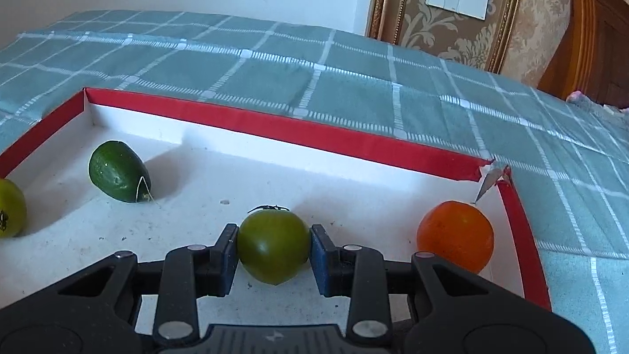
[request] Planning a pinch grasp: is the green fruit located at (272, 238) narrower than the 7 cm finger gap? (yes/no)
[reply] Yes
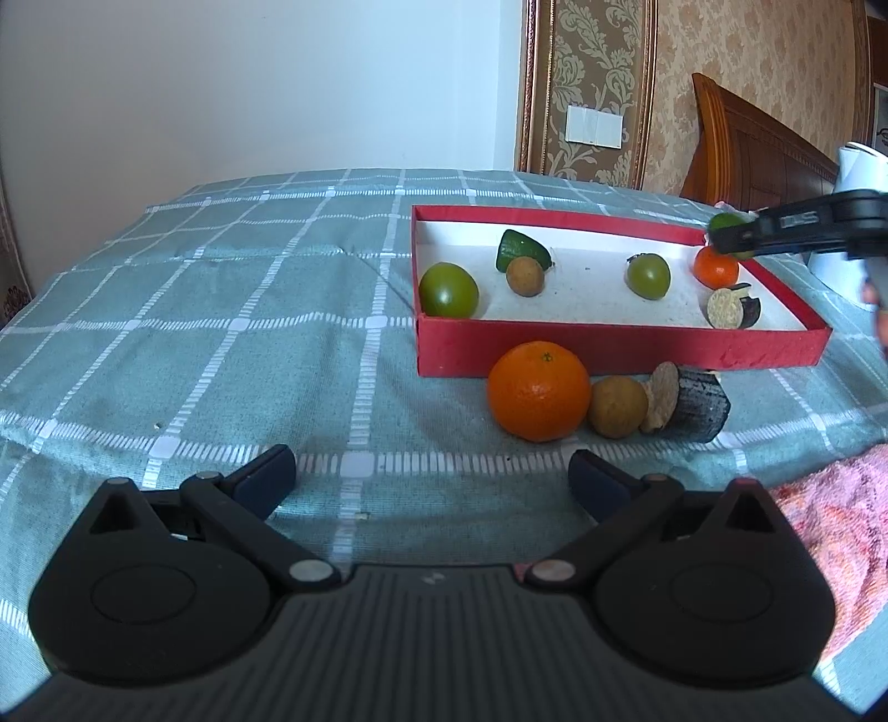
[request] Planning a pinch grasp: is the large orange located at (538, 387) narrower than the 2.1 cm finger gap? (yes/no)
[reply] No
